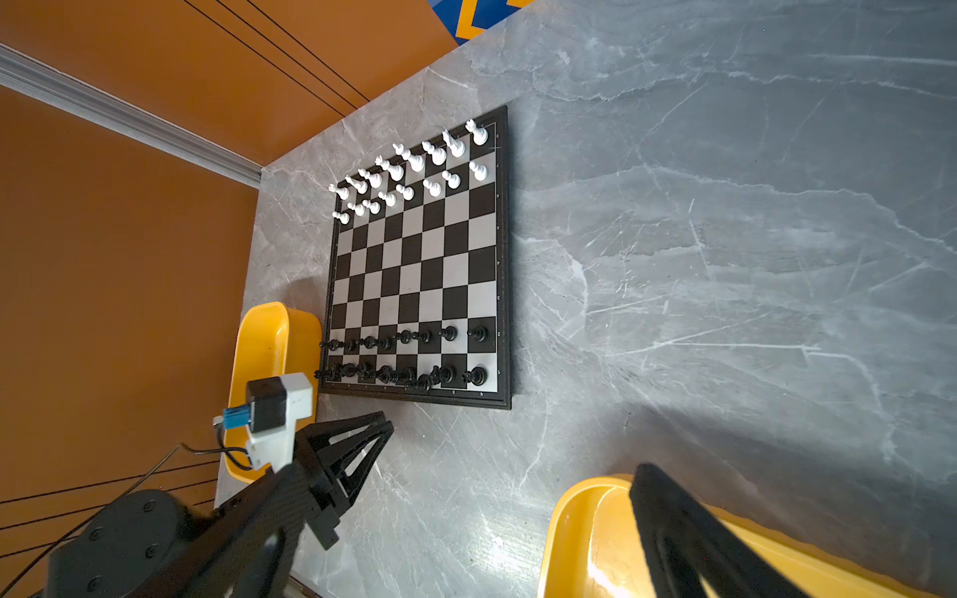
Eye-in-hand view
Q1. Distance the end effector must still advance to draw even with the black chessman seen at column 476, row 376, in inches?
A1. 8.1 inches.

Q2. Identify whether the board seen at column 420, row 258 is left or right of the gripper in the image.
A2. Left.

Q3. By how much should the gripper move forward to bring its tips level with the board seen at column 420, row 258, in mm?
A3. 336 millimeters.

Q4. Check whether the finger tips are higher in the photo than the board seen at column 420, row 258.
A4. No.

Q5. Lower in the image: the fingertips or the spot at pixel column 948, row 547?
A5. The spot at pixel column 948, row 547.

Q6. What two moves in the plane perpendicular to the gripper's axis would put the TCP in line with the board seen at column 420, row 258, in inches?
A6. Left 2.2 inches and down 2.8 inches.

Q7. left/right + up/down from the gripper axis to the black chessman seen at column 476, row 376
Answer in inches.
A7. Right 0.5 inches and down 5.5 inches.

